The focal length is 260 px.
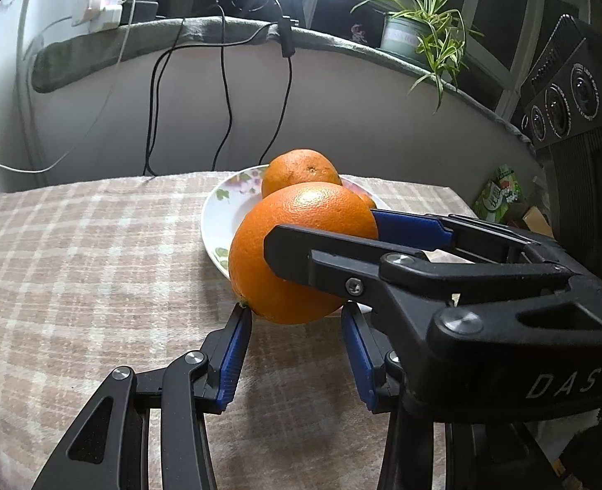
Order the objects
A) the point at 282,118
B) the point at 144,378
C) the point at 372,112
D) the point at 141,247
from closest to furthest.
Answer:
the point at 144,378
the point at 141,247
the point at 282,118
the point at 372,112

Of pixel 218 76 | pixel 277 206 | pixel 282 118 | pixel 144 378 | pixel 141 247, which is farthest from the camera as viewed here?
pixel 282 118

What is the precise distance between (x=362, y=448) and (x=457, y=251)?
0.125 metres

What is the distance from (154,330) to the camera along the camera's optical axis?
14.1 cm

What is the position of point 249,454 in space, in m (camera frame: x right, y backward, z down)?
(-0.027, -0.101, 0.112)

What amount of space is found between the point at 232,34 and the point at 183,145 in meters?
0.200

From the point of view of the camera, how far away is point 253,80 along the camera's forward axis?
13.00 inches

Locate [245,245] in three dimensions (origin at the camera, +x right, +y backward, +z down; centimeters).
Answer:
(-2.2, -9.9, 0.0)

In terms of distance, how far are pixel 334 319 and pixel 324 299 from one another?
8.5cm

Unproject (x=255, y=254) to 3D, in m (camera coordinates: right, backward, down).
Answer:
(-0.018, -0.097, 0.004)

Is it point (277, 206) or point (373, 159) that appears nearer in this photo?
point (277, 206)

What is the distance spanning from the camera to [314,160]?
0.681 ft

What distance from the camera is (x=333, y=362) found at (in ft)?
0.506

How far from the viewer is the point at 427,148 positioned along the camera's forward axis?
50.7cm

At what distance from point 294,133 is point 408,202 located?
22.5 centimetres

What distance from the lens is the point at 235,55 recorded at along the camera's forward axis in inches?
11.51

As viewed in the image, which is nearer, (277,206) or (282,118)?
(277,206)

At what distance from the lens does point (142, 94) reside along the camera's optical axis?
28.5 centimetres

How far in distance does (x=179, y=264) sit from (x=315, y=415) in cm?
14.5

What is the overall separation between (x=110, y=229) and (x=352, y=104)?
41.4 centimetres

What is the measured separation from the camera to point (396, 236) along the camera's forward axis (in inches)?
5.24

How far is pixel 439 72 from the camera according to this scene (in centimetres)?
29.1

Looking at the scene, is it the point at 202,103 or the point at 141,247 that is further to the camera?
the point at 202,103
